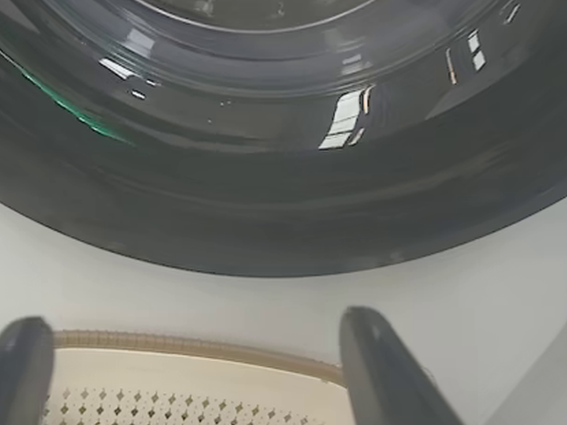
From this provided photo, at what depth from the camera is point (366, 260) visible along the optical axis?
390 millimetres

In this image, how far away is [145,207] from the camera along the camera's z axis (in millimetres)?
369

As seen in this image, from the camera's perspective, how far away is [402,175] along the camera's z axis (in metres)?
0.368

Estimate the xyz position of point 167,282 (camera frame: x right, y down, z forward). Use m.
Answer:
(-0.079, 0.049, 0.451)

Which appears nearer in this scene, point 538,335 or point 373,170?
point 373,170

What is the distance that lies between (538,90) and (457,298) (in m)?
0.176

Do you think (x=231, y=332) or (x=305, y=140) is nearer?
(x=305, y=140)

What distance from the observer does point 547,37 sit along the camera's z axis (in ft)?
1.133

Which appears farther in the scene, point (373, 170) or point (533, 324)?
point (533, 324)

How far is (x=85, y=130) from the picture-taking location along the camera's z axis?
1.145 ft

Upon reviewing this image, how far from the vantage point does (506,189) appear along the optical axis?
36.8cm

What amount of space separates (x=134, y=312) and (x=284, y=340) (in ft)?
0.368

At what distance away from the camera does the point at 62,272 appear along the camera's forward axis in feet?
1.448

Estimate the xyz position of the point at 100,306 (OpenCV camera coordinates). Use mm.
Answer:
(-129, 68, 462)

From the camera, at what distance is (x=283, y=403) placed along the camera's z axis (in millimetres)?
486

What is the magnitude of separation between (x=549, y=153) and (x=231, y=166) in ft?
0.535

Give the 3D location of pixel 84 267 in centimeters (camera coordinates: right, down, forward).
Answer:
(-13.4, 3.8, 44.0)

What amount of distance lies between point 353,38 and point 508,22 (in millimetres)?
79

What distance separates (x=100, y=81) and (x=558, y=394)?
24.53 inches

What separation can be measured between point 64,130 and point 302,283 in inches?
7.64

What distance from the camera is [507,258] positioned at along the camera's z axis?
0.460m
